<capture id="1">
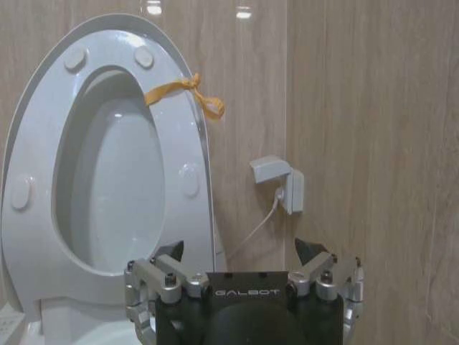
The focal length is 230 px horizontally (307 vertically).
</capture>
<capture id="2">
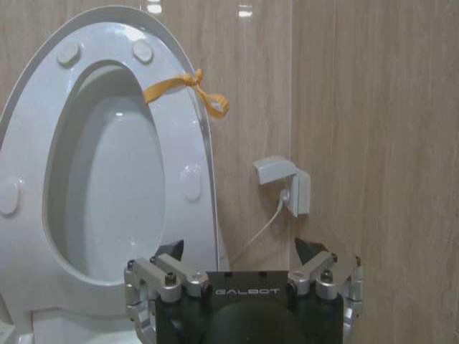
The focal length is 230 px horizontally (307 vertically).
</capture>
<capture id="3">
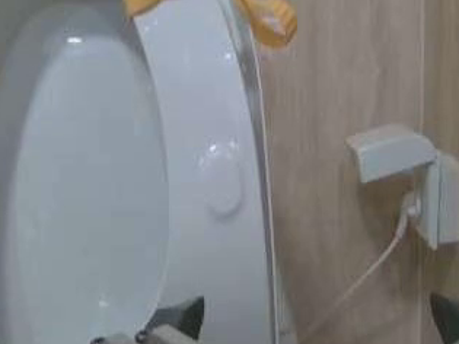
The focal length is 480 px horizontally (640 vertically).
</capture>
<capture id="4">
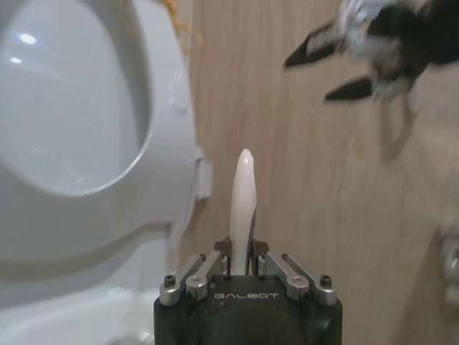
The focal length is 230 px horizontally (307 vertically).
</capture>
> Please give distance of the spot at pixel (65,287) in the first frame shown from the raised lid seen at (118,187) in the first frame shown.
16.5 cm
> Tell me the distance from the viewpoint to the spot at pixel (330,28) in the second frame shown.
56.7 cm
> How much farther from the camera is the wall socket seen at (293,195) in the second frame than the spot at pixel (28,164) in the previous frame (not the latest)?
20.1 cm
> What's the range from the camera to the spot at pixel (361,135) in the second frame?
46.2 cm
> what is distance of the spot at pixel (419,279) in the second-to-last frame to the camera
73.5 cm
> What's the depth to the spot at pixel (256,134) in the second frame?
76.1 cm
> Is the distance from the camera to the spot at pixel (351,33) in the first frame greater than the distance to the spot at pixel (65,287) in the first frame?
Yes
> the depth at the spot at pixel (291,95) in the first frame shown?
78.5 cm
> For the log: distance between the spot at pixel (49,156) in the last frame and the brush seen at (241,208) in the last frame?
27.7 cm
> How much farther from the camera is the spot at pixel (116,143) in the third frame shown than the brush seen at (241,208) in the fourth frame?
31.3 cm
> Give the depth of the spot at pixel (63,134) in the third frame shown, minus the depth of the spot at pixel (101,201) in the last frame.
19.9 cm
